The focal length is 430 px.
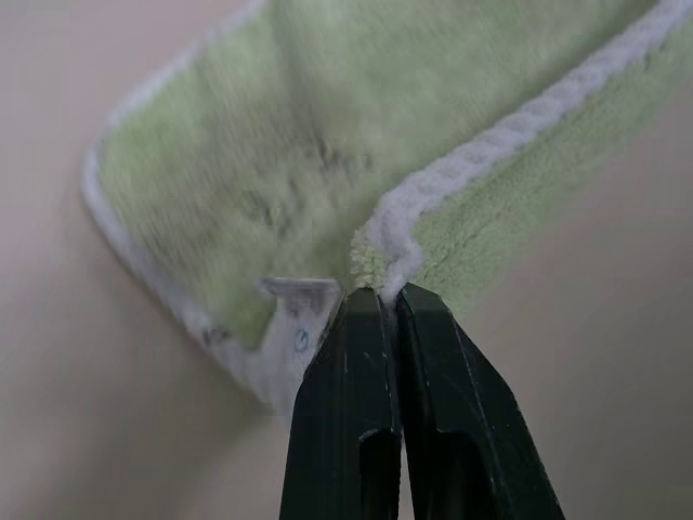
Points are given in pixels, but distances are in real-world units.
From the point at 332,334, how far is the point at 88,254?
0.131 m

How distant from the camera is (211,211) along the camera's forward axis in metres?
0.164

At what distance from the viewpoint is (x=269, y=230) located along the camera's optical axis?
15.9 cm

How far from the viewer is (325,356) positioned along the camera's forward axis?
70 mm

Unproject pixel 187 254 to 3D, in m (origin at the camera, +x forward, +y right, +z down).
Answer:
(0.157, -0.058, -0.004)

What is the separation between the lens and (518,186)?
12.7 cm

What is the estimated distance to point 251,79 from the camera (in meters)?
0.189

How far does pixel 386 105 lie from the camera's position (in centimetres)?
17.9

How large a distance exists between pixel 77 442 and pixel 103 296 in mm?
50

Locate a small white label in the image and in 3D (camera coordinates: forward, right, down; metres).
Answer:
[303,309], at (0.136, -0.014, 0.014)

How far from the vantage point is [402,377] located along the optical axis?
0.075m

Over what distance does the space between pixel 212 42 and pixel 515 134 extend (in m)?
0.151

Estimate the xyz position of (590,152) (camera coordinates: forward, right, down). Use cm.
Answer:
(14.2, 8.2, -3.8)

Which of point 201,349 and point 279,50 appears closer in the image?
point 201,349

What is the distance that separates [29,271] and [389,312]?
0.150m

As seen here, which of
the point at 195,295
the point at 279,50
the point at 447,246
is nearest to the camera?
the point at 447,246

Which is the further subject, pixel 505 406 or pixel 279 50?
pixel 279 50

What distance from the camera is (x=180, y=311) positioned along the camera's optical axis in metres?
0.150
